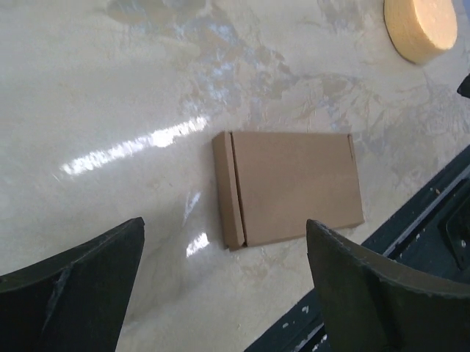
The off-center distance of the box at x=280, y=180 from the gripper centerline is 1.6 inches to the right.
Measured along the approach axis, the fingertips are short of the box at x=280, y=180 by 2.5 inches.
